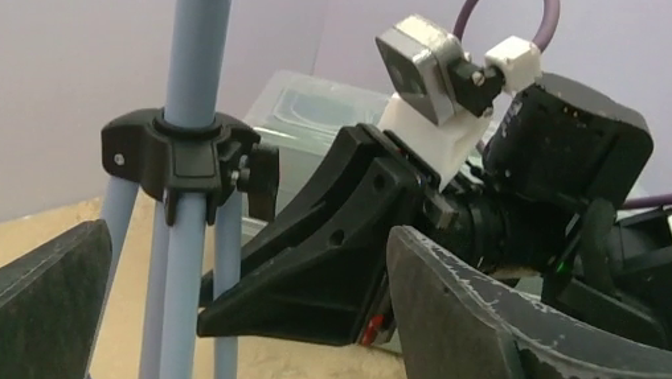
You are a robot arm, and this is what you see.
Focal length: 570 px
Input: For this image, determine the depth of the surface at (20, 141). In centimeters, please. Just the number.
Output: 60.0
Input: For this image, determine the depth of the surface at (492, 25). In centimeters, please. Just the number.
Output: 73.6
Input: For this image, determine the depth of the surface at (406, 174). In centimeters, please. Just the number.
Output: 27.3
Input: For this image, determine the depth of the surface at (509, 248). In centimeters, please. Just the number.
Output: 31.9
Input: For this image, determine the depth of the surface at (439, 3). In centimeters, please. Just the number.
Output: 77.2
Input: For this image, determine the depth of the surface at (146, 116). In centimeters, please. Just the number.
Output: 20.8
